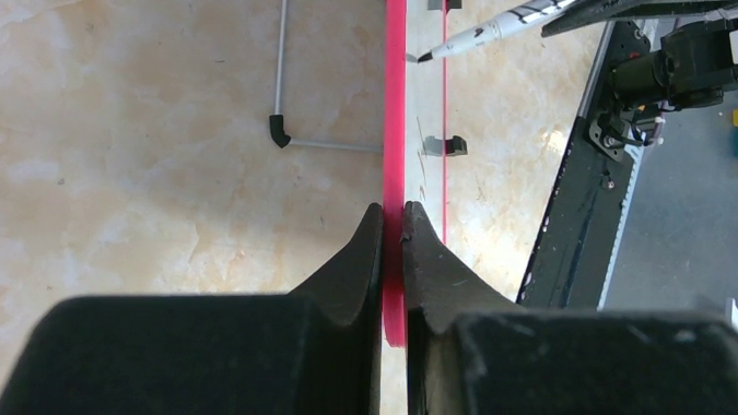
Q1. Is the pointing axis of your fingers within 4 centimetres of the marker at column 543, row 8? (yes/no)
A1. no

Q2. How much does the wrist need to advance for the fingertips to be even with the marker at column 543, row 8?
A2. I'd say 8.5 centimetres.

